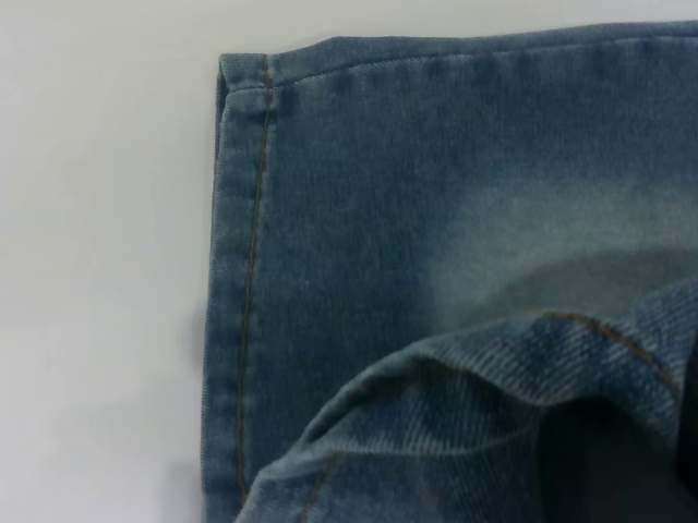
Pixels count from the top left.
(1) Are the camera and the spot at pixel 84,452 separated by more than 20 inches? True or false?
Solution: False
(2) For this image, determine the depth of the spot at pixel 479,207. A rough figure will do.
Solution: 10 inches
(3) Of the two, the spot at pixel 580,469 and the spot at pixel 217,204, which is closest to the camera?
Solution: The spot at pixel 580,469
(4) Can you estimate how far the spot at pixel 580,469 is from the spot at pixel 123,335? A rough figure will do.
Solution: 7 inches
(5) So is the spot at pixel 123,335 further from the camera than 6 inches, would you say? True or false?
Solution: True
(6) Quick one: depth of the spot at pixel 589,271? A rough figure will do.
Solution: 10 inches
